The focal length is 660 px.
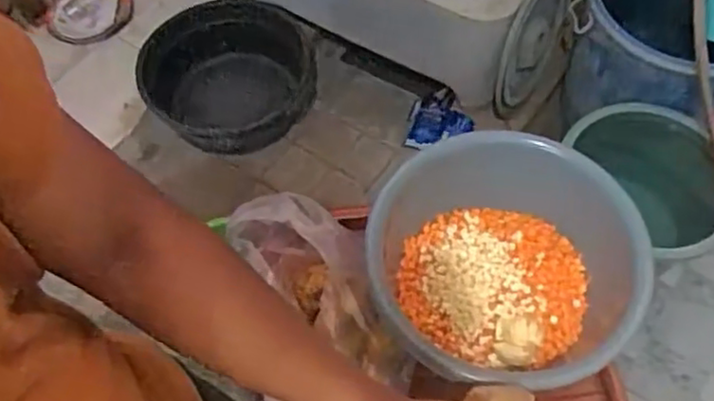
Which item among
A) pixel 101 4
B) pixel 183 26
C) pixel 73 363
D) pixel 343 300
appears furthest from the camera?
pixel 101 4

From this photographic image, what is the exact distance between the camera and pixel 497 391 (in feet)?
1.923

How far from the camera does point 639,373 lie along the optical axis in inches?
54.96

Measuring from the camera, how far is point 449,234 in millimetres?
855

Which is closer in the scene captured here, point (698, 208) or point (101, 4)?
point (698, 208)

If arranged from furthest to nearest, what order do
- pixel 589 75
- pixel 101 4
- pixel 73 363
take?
pixel 101 4 → pixel 589 75 → pixel 73 363

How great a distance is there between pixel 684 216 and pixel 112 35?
4.814ft

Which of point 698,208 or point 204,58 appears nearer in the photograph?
point 698,208

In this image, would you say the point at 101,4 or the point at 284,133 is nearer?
the point at 284,133

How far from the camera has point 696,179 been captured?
1.222 meters

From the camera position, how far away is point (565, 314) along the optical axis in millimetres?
794

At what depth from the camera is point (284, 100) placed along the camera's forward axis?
1626mm

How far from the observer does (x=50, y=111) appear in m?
0.351

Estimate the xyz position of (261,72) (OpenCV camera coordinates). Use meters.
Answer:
(-0.233, -0.312, 1.621)

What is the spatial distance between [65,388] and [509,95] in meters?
1.352

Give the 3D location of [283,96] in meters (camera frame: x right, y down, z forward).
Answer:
(-0.178, -0.255, 1.624)

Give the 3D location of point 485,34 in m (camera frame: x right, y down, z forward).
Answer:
(0.289, -0.372, 1.482)

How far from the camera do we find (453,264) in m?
0.819

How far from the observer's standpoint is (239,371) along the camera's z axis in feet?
1.504

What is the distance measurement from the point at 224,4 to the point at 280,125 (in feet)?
1.060

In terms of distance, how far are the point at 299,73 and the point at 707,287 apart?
1.062m

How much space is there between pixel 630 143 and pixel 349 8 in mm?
760

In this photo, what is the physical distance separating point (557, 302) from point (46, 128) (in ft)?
2.057
